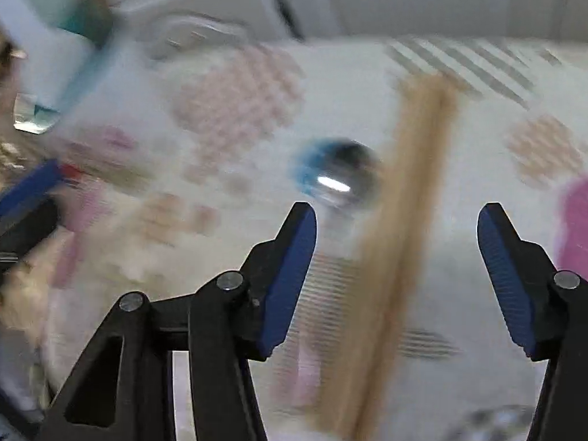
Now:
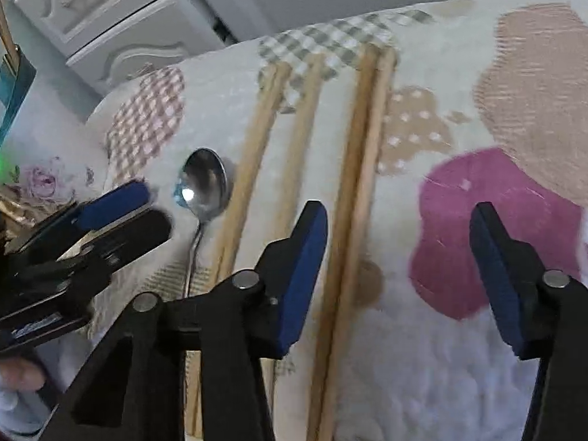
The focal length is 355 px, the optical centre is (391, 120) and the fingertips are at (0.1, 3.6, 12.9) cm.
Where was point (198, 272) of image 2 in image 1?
[325, 261]
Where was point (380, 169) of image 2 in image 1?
[525, 181]
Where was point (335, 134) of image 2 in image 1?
[481, 146]
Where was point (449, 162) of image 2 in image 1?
[581, 182]
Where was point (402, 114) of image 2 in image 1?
[540, 138]
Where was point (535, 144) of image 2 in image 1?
out of view
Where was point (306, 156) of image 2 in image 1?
[451, 162]
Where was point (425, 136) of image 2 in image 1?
[561, 159]
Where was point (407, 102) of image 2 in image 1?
[544, 129]
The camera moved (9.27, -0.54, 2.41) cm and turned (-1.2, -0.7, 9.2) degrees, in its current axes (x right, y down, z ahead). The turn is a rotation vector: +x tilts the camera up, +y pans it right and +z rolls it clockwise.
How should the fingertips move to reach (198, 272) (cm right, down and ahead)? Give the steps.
Match in image 1: (325, 261)
Lens distortion: too large to triangulate
Depth by eye ≈ 16.5 cm
Right of the camera ≈ -10.9 cm
Down from the camera ≈ 8.5 cm
Offset = (right, down, depth) - fingertips = (-10.9, 8.5, 16.5) - (0.1, 3.6, 12.9) = (-11.0, 4.9, 3.6) cm
Is that point where the fingertips would close? no
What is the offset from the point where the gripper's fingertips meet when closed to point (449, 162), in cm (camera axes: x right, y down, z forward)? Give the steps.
Match in image 1: (581, 182)
Lens distortion: too large to triangulate
Depth by eye ≈ 16.2 cm
Right of the camera = (x - centre x) · depth / focal length = (449 - 391) · 16.2 / 355 = 2.6 cm
Down from the camera = (y - centre y) · depth / focal length = (162 - 120) · 16.2 / 355 = 1.9 cm
Offset = (right, down, depth) - fingertips = (2.6, 1.9, 16.2) - (0.1, 3.6, 12.9) = (2.5, -1.7, 3.3) cm
Is that point where the fingertips would close? no
